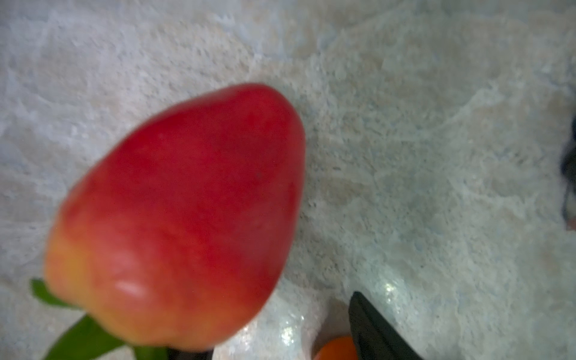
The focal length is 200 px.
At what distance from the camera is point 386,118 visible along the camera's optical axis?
8.8cm

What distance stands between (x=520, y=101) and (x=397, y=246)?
82 mm

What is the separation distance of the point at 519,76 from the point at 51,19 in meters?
0.187

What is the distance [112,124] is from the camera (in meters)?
0.079

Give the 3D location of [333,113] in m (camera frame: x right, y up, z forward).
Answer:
(0.021, 0.028, 0.086)

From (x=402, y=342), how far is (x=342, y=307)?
42 mm

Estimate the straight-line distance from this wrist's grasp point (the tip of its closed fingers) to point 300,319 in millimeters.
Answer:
18

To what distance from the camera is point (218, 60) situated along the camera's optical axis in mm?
78

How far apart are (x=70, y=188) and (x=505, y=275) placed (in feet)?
0.705

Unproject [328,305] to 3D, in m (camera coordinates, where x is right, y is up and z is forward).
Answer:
(0.022, -0.057, 0.103)

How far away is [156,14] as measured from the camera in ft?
0.241

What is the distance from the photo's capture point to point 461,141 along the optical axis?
0.093m

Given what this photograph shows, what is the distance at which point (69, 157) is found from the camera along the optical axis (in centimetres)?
8.0

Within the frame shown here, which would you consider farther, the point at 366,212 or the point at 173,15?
the point at 366,212

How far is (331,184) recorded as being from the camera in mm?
91

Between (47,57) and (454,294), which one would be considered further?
(454,294)

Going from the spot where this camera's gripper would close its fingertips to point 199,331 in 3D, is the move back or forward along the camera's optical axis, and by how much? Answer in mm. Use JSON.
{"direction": "back", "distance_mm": 48}

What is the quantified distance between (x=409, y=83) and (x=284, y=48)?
0.055 meters

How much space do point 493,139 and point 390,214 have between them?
0.057 metres

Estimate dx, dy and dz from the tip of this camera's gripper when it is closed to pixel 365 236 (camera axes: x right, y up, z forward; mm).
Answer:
(40, 28, 3)

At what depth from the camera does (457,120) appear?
91 mm

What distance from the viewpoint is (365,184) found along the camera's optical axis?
0.093 m

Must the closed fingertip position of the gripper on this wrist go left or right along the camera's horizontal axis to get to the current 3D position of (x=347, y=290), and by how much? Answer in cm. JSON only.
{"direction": "right", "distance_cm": 3.3}

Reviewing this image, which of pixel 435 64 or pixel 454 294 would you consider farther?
pixel 454 294

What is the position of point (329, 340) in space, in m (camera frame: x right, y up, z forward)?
(0.024, -0.077, 0.107)
